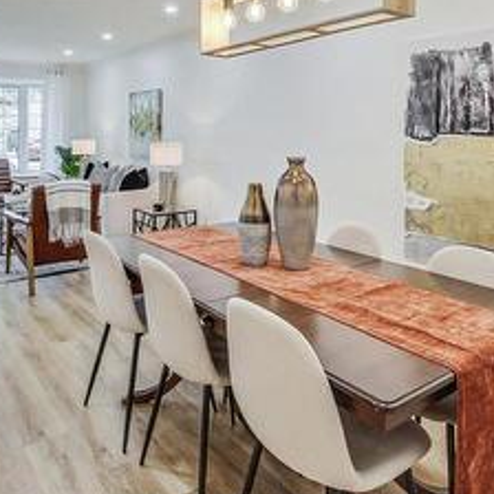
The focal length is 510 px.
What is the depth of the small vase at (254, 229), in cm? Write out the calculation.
Edges: (254, 182), (254, 266)
Real size: about 37.1 cm
Apparent size = 266 - 182 = 84 px
Depth = focal length * real size / apparent size = 510 * 37.1 / 84 = 225.2 cm
